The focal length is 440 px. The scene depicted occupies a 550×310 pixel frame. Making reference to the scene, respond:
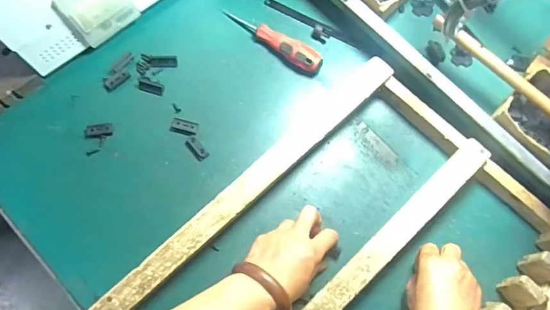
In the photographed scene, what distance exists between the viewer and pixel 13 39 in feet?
1.806

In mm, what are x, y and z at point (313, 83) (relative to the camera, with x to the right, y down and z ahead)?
(56, -101, 636)

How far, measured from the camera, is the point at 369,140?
609 mm

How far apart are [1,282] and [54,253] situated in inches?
40.92

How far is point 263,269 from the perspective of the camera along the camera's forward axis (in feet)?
1.547

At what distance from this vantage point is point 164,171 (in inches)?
23.76

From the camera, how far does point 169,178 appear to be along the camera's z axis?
1.969ft

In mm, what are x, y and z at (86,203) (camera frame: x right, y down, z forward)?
(-248, 65, 595)

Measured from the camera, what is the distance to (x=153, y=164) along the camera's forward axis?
1.992 feet

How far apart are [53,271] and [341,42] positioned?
498mm

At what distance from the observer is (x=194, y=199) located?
59.1cm

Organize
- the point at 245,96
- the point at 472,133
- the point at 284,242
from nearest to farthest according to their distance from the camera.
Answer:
the point at 284,242 → the point at 472,133 → the point at 245,96

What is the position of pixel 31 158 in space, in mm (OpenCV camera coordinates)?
(-327, 5, 612)

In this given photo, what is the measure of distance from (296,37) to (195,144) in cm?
21.9

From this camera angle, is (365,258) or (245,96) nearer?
(365,258)

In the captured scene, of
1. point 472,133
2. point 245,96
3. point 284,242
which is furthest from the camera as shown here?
point 245,96

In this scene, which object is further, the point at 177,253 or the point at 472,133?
the point at 472,133

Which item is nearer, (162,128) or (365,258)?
(365,258)

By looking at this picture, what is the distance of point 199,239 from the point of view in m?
0.527

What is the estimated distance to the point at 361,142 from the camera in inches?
23.96

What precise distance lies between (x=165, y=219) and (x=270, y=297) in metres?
0.203

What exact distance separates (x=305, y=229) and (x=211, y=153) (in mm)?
177

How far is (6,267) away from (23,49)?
110.5 cm
